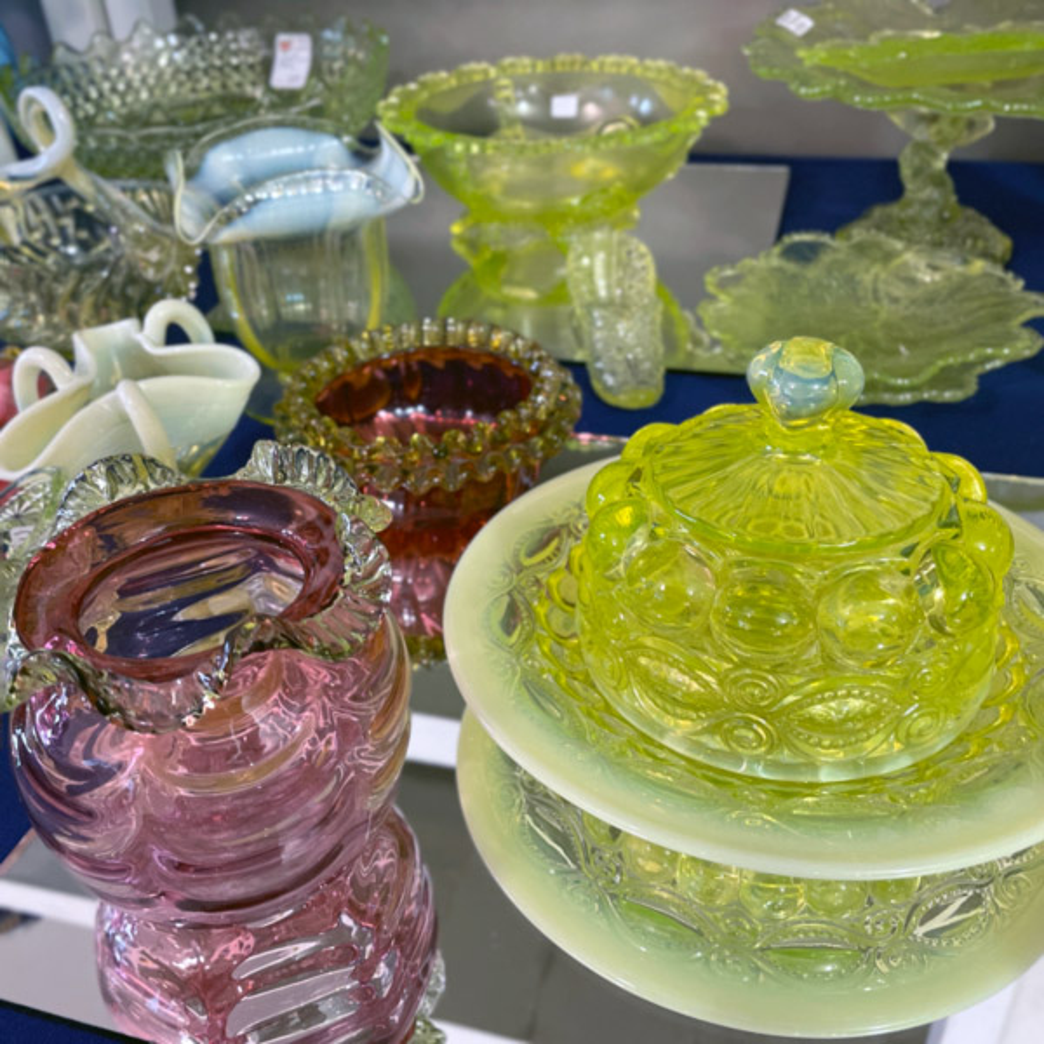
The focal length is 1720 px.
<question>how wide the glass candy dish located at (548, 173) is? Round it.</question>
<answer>~7 inches</answer>
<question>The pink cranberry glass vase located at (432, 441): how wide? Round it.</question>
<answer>~4 inches</answer>
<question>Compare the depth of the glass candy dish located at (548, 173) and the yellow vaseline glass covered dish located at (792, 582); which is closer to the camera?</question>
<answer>the yellow vaseline glass covered dish</answer>
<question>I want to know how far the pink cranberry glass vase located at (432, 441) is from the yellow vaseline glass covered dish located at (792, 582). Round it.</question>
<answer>~7 inches</answer>
